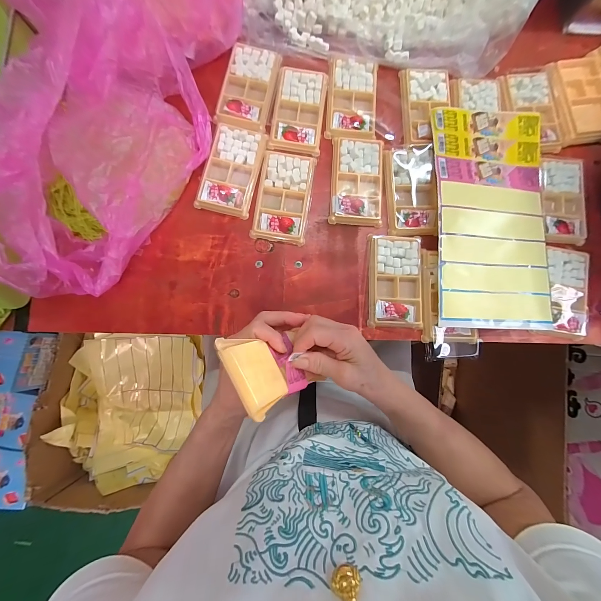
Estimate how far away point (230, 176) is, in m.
0.391
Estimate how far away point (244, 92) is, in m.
0.406
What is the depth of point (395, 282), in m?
0.378
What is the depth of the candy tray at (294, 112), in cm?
41.2
